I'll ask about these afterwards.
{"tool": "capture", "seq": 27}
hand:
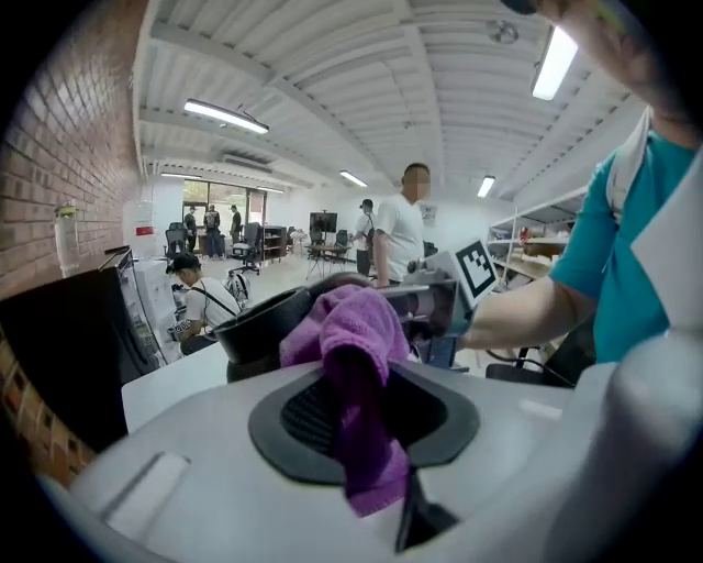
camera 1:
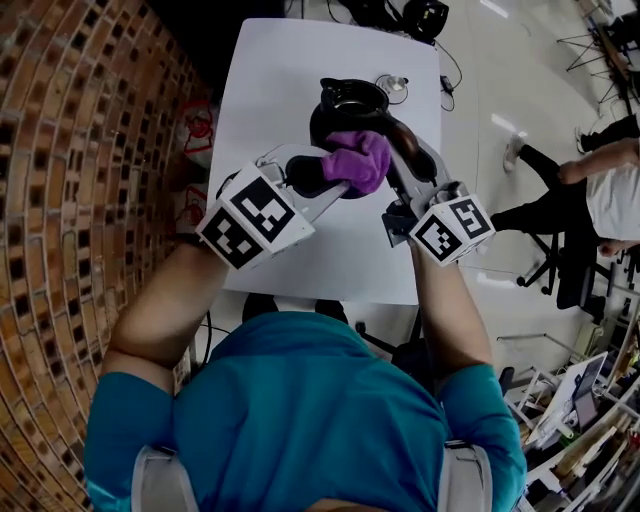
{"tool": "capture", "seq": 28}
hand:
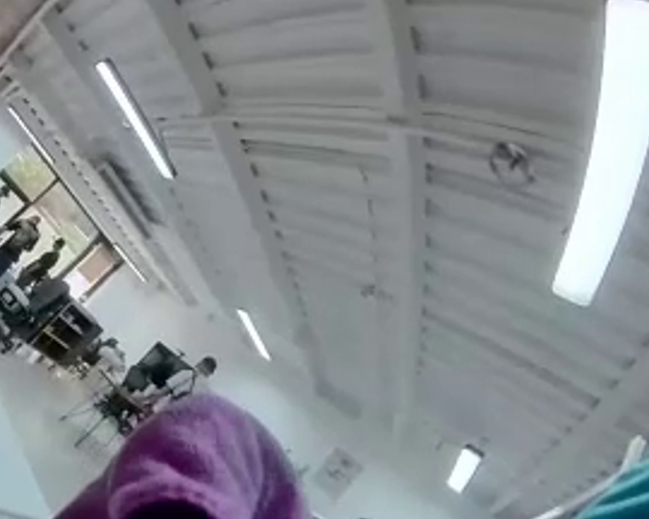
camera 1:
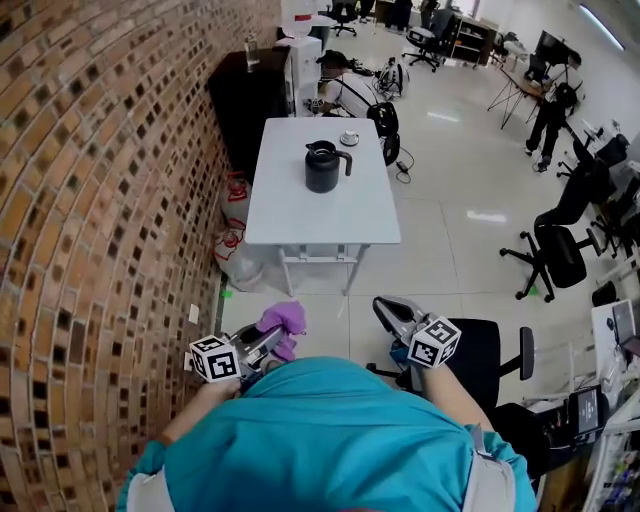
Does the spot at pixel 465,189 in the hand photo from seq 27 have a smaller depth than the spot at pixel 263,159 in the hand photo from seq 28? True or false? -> False
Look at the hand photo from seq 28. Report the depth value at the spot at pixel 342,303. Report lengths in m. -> Roughly 3.90 metres
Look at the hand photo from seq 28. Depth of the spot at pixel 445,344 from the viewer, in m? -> Roughly 3.29 metres
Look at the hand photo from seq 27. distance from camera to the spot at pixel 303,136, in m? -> Roughly 2.55 metres
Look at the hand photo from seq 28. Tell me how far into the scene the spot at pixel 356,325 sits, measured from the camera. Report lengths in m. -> Roughly 3.99 metres
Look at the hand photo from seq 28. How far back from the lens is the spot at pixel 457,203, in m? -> Roughly 2.34 metres
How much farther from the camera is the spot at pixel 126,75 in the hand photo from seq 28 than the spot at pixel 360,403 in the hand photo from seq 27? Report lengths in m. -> 3.06 metres
